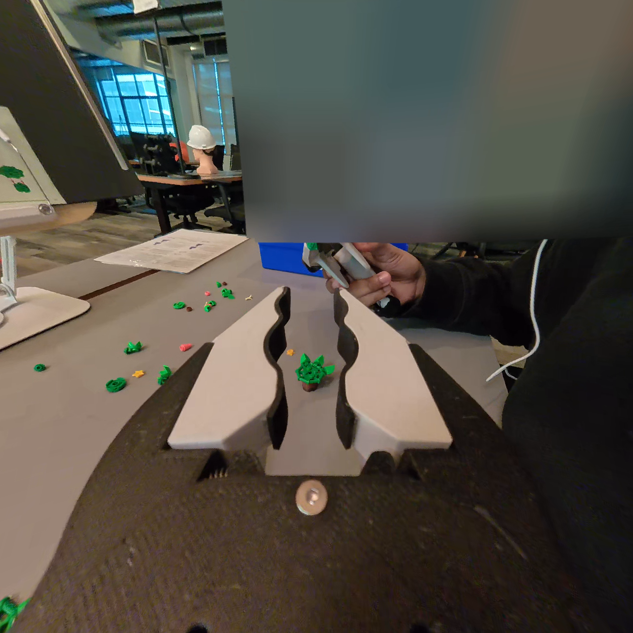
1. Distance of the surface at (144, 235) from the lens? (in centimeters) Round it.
307 centimetres.
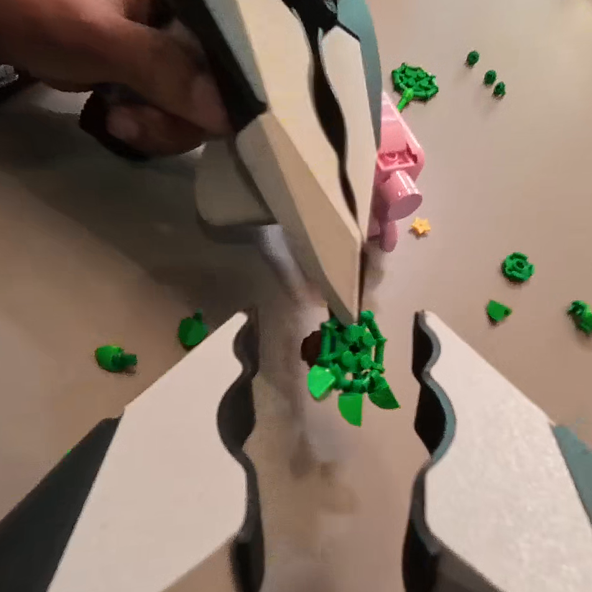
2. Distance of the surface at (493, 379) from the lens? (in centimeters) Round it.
10 centimetres.
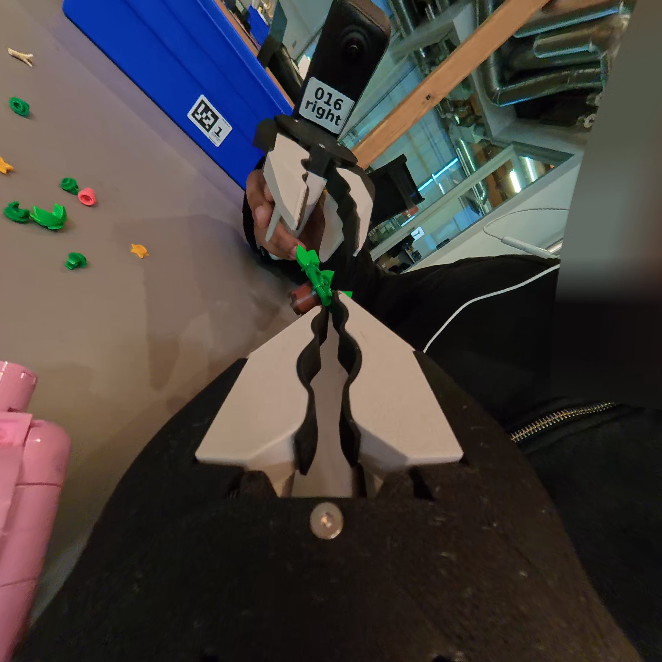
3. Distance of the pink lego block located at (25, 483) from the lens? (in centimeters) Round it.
6 centimetres.
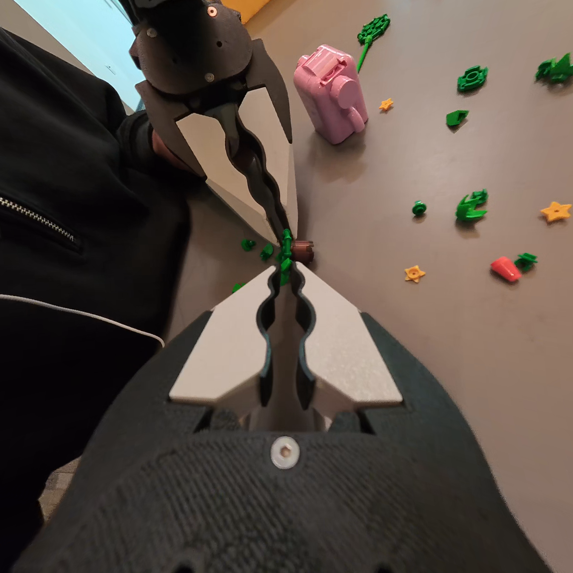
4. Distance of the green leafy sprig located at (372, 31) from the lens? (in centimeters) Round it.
23 centimetres.
